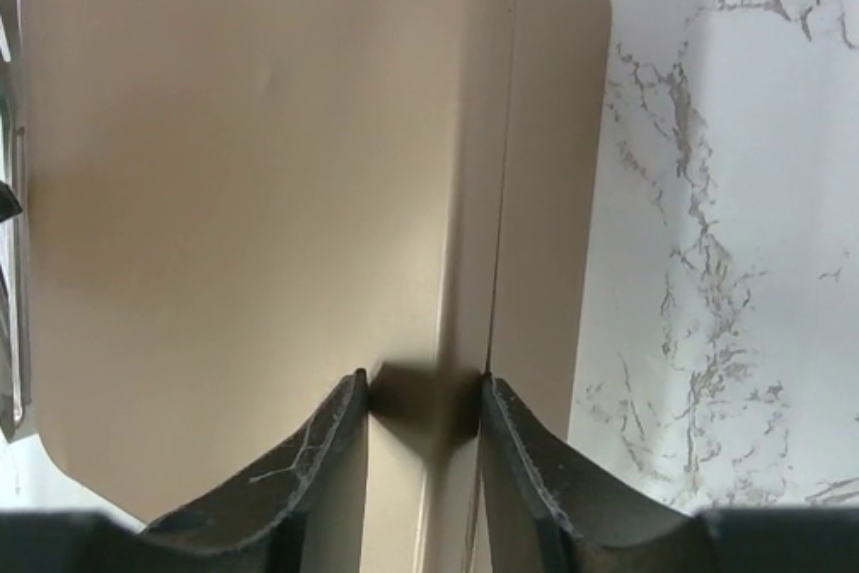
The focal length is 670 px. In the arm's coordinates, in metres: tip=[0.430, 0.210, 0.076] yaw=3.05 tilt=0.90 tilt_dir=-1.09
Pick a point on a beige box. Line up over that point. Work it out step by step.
Beige box: at (312, 104)
Where the gripper would land: (424, 394)
Error right in the image ≈ -0.024 m
Error up in the image ≈ 0.064 m
Image right, in the arm's axes = (cos(yaw), sin(yaw)) = (cos(3.05), sin(3.05)) = (-0.996, 0.091)
Image up, in the arm's axes = (-sin(yaw), cos(yaw)) = (-0.091, -0.996)
Move = error right · image right + error up · image up = -0.024 · (-0.996, 0.091) + 0.064 · (-0.091, -0.996) = (0.018, -0.066) m
Target = tip + move = (0.430, 0.210) + (0.018, -0.066) = (0.448, 0.144) m
Distance to move = √(0.018² + (-0.066)²) = 0.068 m
Already lined up (within 0.02 m)? 0.068 ≥ 0.02, so no
